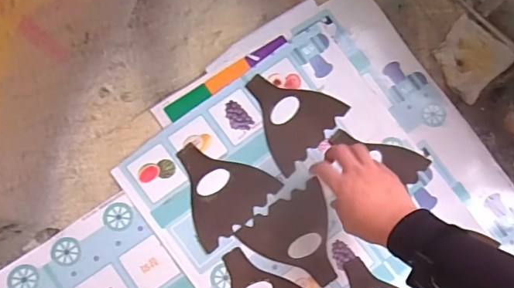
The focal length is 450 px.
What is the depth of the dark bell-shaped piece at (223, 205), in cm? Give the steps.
Edge pixels: (201, 247), (280, 181)
Actual size ≈ 14.3 cm
Apparent size = √((280 − 201)² + (247 − 181)²) = 103 px
Distance from the camera = focal length × actual size ÷ apparent size = 450 × 14.3 ÷ 103 = 62.5 cm
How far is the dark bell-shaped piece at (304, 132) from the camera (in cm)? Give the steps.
Edge pixels: (347, 105), (281, 173)
Actual size ≈ 13.8 cm
Apparent size = √((347 − 281)² + (173 − 105)²) = 95 px
Distance from the camera = focal length × actual size ÷ apparent size = 450 × 13.8 ÷ 95 = 65.4 cm
